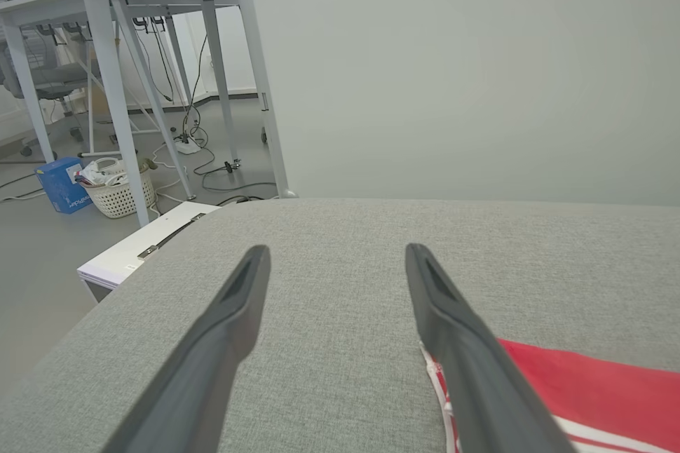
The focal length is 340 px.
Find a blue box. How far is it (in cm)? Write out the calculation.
Position in the image: (66, 193)
Endpoints: (55, 160), (73, 211)
Size in pixels = √((73 − 55)² + (211 − 160)²) = 54 px
True size ≈ 22.8 cm
Depth = focal length × true size / size in pixels = 340 × 22.8 / 54 = 143.6 cm
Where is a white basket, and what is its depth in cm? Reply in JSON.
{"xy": [113, 200], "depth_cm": 134.5}
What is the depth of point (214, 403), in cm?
6.8
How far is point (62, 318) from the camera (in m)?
0.965
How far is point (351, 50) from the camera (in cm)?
57.7
